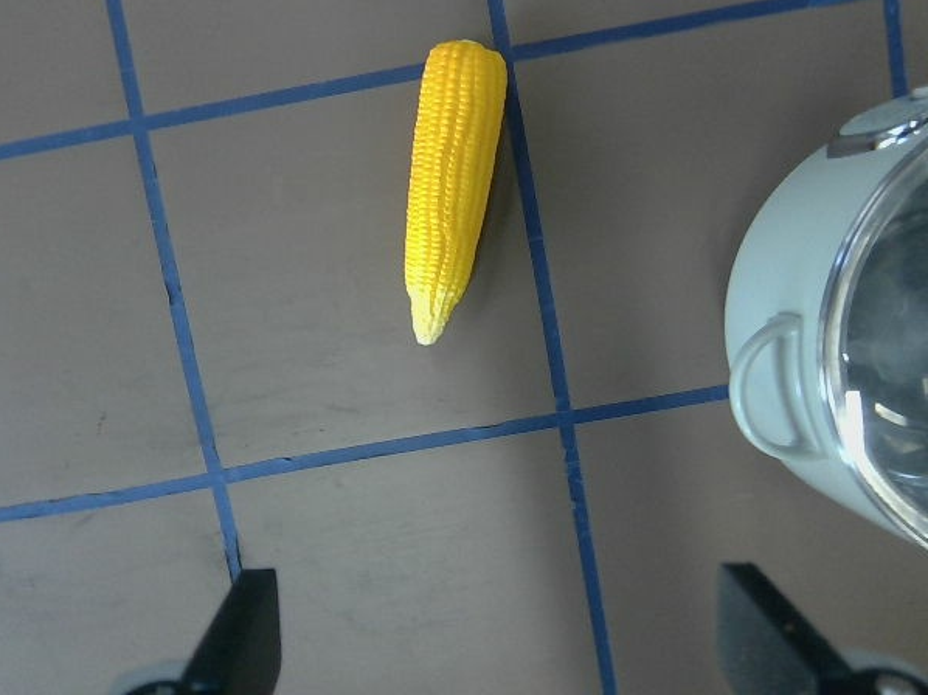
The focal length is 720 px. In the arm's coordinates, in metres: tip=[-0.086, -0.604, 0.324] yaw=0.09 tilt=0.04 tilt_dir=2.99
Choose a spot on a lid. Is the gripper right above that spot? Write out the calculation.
Lid: pixel (874, 352)
Going straight down, the gripper lands at: (471, 365)
Error right in the picture ≈ 0.231 m
Error up in the picture ≈ 0.015 m
Picture right, in the arm's axes = (cos(yaw), sin(yaw)) = (cos(0.09), sin(0.09)) = (0.996, 0.090)
Picture up, in the arm's axes = (-sin(yaw), cos(yaw)) = (-0.090, 0.996)
Move = error right · picture right + error up · picture up = 0.231 · (0.996, 0.090) + 0.015 · (-0.090, 0.996) = (0.229, 0.036) m
Target = tip + move = (-0.086, -0.604) + (0.229, 0.036) = (0.143, -0.568) m
Distance to move = √(0.229² + 0.036²) = 0.232 m
Lined up (within 0.02 m)? 0.232 ≥ 0.02, so no
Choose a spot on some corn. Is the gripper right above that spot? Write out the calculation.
Corn: pixel (464, 81)
Going straight down, the gripper lands at: (471, 365)
Error right in the picture ≈ -0.005 m
Error up in the picture ≈ 0.172 m
Picture right, in the arm's axes = (cos(yaw), sin(yaw)) = (cos(0.09), sin(0.09)) = (0.996, 0.090)
Picture up, in the arm's axes = (-sin(yaw), cos(yaw)) = (-0.090, 0.996)
Move = error right · picture right + error up · picture up = -0.005 · (0.996, 0.090) + 0.172 · (-0.090, 0.996) = (-0.020, 0.171) m
Target = tip + move = (-0.086, -0.604) + (-0.020, 0.171) = (-0.106, -0.433) m
Distance to move = √((-0.020)² + 0.171²) = 0.172 m
Lined up (within 0.02 m)? 0.172 ≥ 0.02, so no
